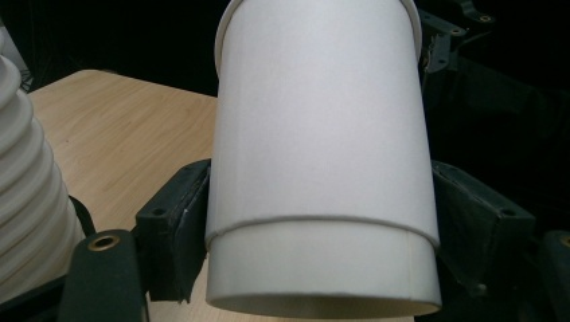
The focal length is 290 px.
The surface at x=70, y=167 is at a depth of 36.0 centimeters.
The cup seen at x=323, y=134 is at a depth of 6.2 centimeters.
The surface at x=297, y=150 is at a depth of 6.2 centimeters.
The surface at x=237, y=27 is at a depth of 8.3 centimeters.
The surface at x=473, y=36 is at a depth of 15.7 centimeters.
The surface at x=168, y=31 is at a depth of 107.8 centimeters.
